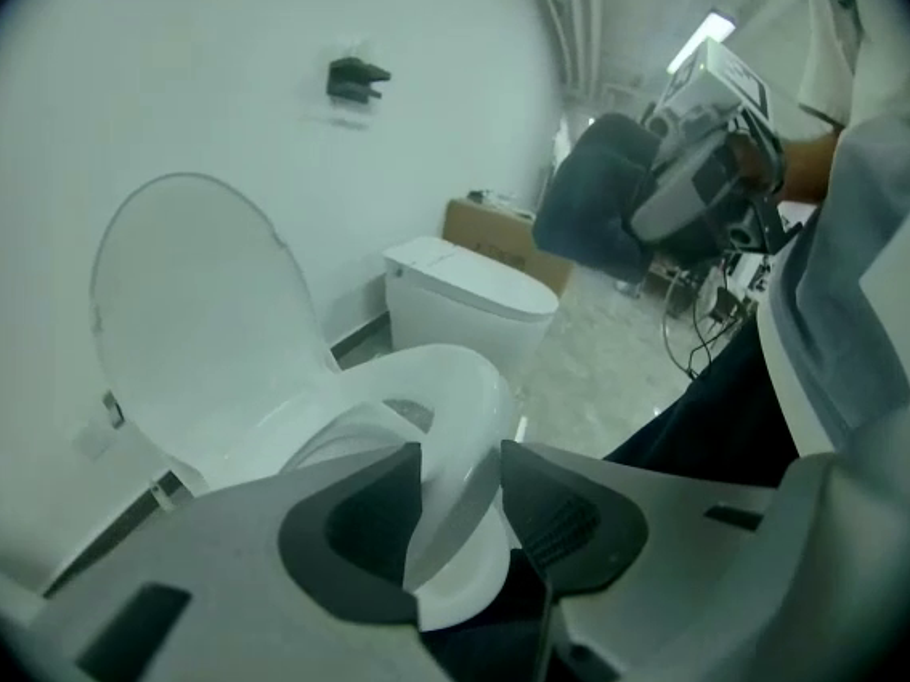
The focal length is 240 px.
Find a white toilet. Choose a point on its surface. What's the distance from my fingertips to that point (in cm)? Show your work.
Where the fingertips would meet: pixel (472, 435), depth ≈ 11.0 cm
White toilet: pixel (450, 294), depth ≈ 83.6 cm
Ahead = object depth - fingertip depth = 83.6 - 11.0 = 72.6 cm
Right of the fingertips ≈ -2.9 cm
Down from the fingertips ≈ -15.7 cm
Distance = √(ahead² + right² + down²) = √(72.6² + (-2.9)² + (-15.7)²) = 74.3 cm
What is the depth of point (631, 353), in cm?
162.6
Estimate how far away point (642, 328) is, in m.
2.03
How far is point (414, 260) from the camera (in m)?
0.89
